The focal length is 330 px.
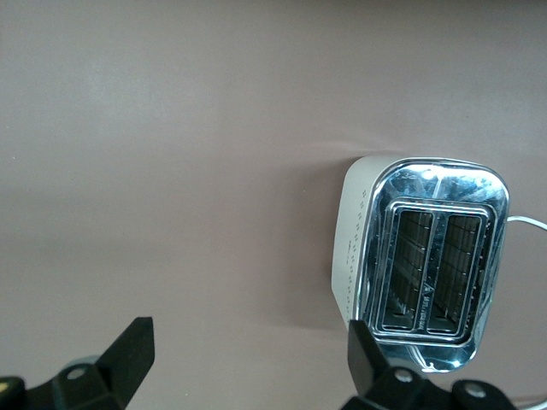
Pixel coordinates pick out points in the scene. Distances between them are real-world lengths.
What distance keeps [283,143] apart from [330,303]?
27.8 centimetres

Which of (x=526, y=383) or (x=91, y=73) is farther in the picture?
(x=526, y=383)

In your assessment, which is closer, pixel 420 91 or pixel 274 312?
pixel 420 91

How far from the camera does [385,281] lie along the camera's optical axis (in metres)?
0.361

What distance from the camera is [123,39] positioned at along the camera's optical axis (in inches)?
19.27

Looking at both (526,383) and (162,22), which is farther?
(526,383)

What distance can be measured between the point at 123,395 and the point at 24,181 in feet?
1.780

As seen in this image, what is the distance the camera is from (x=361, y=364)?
0.125m

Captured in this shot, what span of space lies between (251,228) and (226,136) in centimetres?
15.2

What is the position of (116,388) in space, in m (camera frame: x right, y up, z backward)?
(-0.056, -0.064, -0.116)

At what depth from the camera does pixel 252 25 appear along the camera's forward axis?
19.13 inches

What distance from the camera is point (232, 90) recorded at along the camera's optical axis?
19.73 inches

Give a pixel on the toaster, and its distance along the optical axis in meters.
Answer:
(427, 256), 0.360 meters

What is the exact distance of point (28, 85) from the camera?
0.501 m

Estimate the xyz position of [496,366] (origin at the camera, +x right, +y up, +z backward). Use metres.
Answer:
(0.388, -0.283, -0.577)

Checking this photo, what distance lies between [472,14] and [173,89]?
0.459 m

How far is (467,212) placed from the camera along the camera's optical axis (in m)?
0.349

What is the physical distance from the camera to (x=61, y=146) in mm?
516
